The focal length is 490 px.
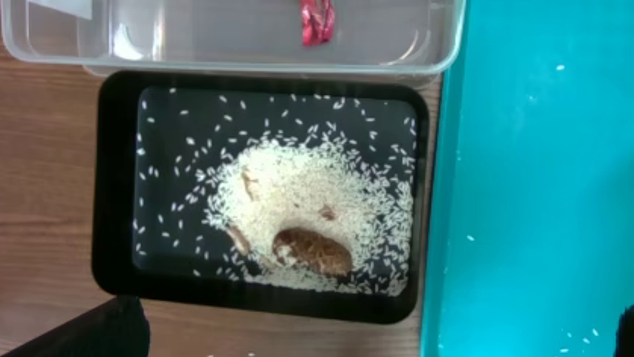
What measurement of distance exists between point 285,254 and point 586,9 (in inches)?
12.39

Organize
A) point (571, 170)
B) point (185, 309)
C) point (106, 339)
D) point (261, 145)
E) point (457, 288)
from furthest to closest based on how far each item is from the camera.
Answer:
point (185, 309) → point (261, 145) → point (457, 288) → point (571, 170) → point (106, 339)

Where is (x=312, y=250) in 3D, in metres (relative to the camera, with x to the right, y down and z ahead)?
(-0.002, 0.058, 0.411)

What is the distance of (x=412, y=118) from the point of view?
1.310 feet

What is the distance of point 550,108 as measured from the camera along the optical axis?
37.4 cm

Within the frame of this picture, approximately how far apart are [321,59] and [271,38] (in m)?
0.047

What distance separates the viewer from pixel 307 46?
0.412 meters

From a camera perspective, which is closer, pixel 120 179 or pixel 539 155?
pixel 539 155

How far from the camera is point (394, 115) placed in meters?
0.403

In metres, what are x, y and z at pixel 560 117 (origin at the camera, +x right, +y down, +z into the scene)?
(0.196, -0.049, 0.372)

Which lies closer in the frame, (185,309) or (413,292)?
(413,292)

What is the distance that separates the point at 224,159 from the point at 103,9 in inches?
6.46

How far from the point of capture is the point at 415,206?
0.402 metres

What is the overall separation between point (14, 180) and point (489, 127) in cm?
43.2

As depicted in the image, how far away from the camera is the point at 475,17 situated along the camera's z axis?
1.247 feet

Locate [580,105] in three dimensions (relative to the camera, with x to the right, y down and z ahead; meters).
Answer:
(0.211, -0.058, 0.368)

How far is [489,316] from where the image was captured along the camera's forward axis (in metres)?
0.401

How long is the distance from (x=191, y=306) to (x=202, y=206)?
91mm

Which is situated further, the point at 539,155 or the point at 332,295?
the point at 332,295

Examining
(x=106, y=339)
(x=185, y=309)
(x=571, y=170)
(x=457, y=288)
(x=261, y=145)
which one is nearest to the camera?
(x=106, y=339)

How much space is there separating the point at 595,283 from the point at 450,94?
195mm

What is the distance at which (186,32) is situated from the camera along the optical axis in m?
0.437

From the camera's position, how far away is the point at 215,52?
43.2 centimetres
